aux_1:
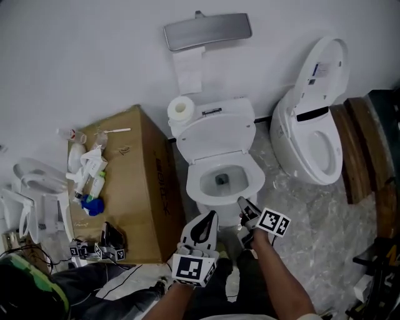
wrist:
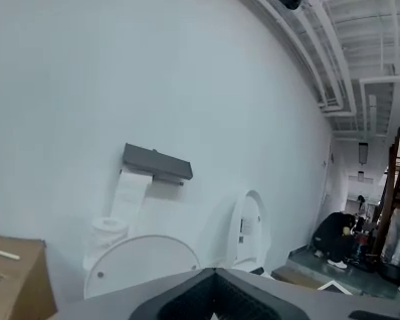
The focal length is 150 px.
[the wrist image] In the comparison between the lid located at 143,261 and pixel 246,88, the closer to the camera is the lid located at 143,261.
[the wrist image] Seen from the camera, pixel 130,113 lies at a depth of 597 millimeters.
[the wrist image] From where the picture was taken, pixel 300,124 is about 1504 millimeters away.
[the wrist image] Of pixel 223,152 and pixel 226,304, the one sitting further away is pixel 223,152.
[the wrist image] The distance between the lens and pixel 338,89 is 1553 millimeters.
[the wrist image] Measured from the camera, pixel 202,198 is 779 millimeters away.
